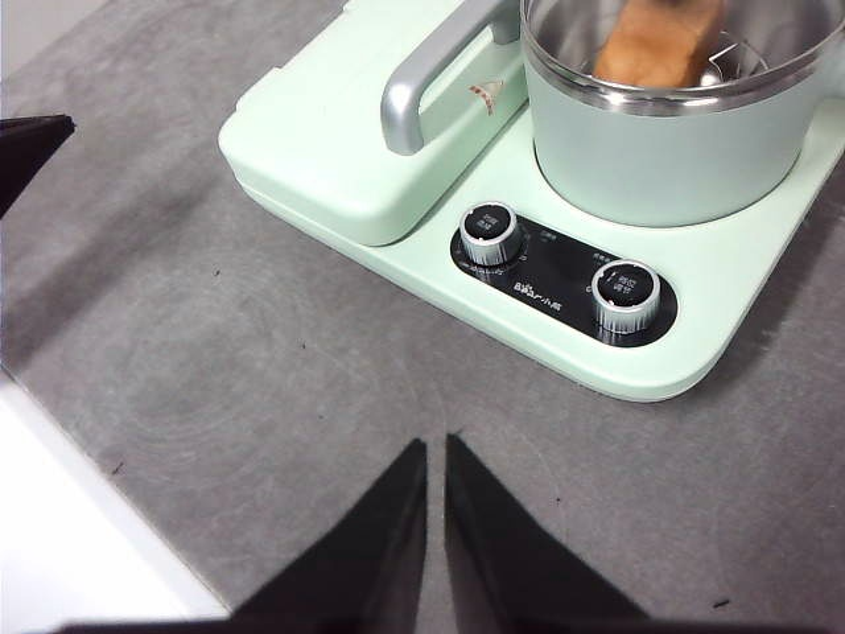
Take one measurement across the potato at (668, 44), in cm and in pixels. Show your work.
Actual size: about 5.4 cm
Edges: (604, 44), (710, 44)
Apparent size = 710 - 604 = 106 px
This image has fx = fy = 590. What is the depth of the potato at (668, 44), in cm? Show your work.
Distance from the camera = focal length * actual size / apparent size = 590 * 5.4 / 106 = 30.1 cm
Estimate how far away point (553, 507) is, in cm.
32.1
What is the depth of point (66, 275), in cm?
50.8
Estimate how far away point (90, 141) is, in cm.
60.6
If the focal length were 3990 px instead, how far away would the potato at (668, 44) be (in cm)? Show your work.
Distance from the camera = focal length * actual size / apparent size = 3990 * 5.4 / 106 = 203.3 cm
